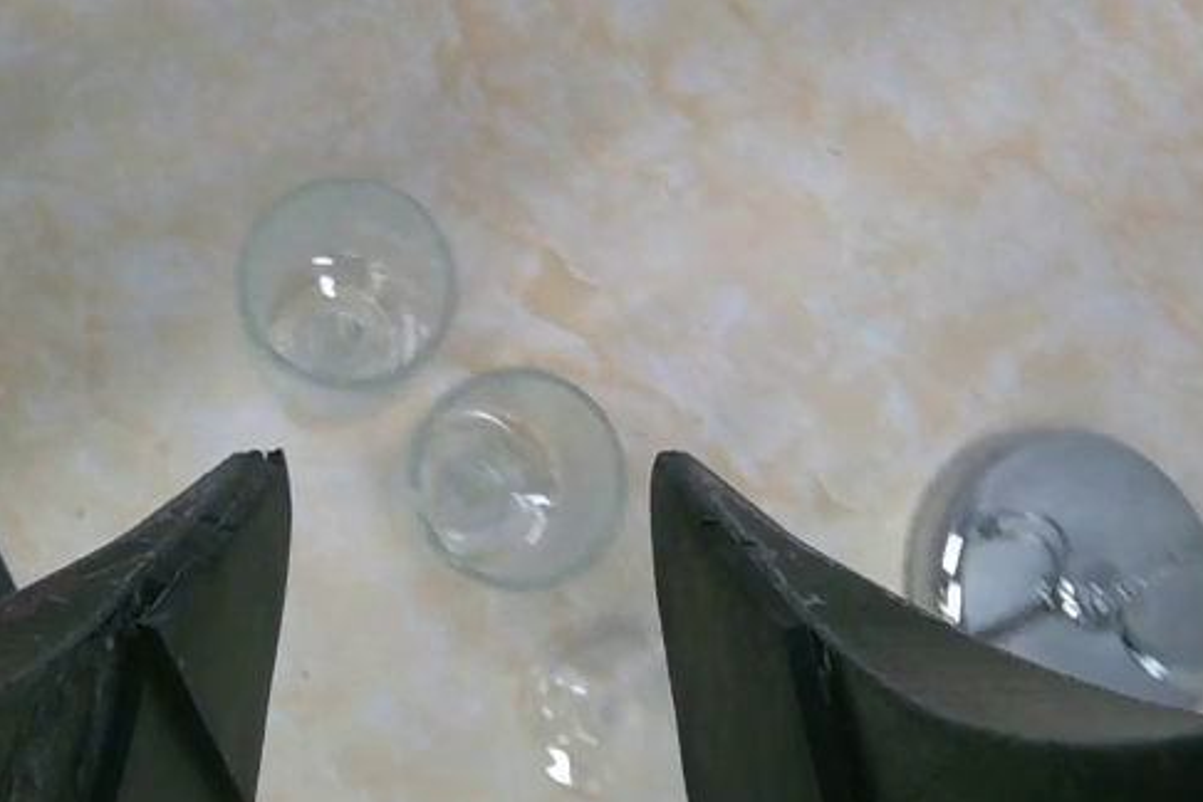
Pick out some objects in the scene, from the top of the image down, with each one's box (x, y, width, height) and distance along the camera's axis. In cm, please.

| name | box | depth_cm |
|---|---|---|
| clear drinking glass | [238, 178, 217, 216] | 44.5 |
| clear drinking glass | [406, 369, 220, 220] | 44.2 |

